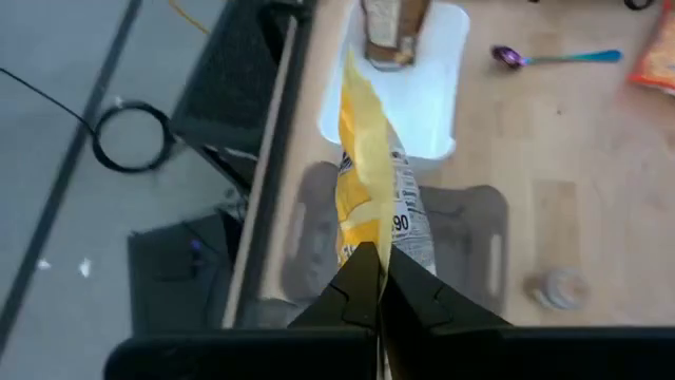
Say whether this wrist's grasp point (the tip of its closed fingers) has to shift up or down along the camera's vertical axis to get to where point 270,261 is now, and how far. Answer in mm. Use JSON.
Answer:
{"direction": "down", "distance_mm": 57}

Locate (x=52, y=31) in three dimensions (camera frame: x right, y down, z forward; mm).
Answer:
(-1431, -806, 1681)

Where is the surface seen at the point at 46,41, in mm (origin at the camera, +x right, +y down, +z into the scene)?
(-1441, -746, 1663)

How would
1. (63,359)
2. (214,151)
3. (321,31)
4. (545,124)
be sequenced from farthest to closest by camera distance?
(63,359) → (214,151) → (321,31) → (545,124)

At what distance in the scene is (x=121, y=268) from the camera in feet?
4.174

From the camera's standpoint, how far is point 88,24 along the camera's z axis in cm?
167.8

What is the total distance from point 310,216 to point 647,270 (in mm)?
364

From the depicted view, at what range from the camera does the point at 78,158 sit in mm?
1436

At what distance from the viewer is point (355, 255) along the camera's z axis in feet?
0.306

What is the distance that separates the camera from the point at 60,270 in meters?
1.287

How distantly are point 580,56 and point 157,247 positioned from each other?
86.0cm

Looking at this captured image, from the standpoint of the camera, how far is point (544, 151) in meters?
0.410

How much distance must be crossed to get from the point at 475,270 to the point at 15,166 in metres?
1.887

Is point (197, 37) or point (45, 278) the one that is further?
point (197, 37)

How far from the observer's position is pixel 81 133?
1.476m

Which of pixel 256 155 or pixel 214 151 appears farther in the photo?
pixel 214 151

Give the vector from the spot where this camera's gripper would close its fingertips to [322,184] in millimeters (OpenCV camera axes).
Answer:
(-29, -29, 255)

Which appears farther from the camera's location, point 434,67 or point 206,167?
point 206,167

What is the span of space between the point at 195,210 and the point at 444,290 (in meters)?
1.384

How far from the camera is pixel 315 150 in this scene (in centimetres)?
42.7

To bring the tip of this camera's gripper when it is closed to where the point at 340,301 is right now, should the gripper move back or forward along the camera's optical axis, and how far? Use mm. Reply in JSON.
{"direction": "back", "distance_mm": 42}

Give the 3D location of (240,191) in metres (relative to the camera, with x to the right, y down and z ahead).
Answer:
(-0.338, -0.007, 1.165)

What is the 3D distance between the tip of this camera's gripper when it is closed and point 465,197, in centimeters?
26.7

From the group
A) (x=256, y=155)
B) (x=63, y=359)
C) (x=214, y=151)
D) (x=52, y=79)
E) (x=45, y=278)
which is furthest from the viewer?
(x=52, y=79)

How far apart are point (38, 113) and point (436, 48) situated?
185.3 cm

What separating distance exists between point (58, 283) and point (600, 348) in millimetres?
1677

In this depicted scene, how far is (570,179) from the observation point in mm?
397
